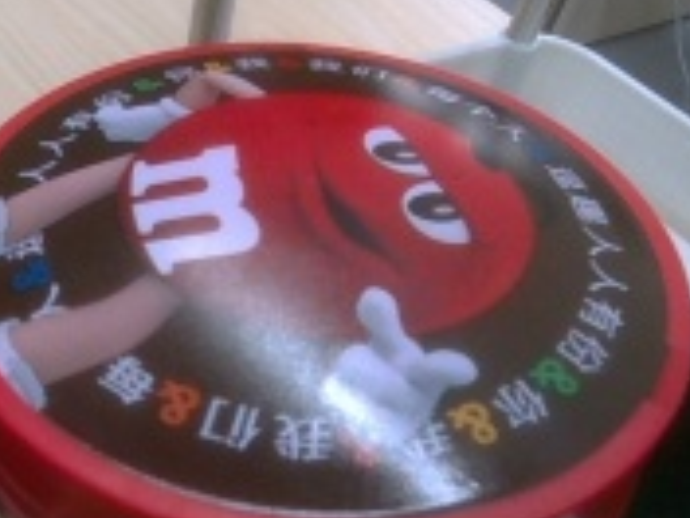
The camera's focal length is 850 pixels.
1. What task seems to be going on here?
No clear task is visible; the camera is just looking closely at a round container.
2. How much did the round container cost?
The photo doesn't show a price, so I can't tell.
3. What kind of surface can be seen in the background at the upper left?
A light wood-toned surface
4. Is pixel [688, 107] nearer to the point the photo was taken from than pixel [194, 131]?
no
5. Find the distance between the red lid at [307, 315] and the camera.
That's 7.2 cm.
